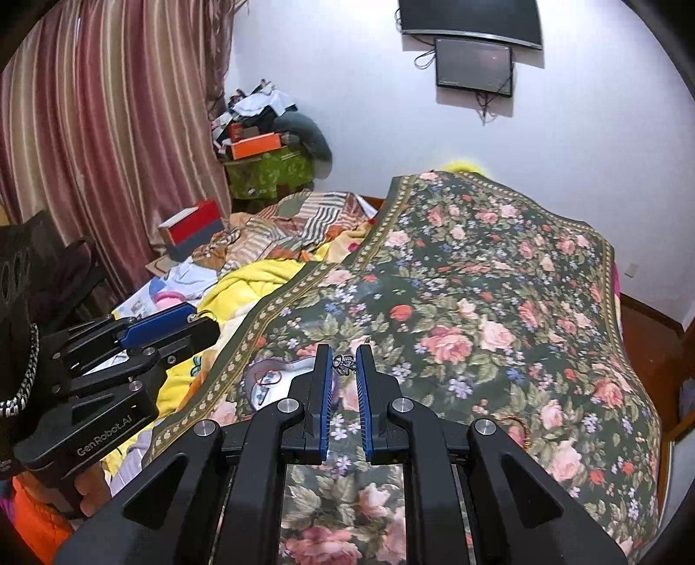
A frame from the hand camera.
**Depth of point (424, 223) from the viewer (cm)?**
62.4 cm

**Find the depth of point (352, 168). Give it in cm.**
163.8 cm

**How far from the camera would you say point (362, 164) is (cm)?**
159.0 cm

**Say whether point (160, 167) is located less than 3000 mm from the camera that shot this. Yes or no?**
yes

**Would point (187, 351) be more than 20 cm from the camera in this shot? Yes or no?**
no

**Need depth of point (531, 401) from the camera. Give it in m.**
0.231 m

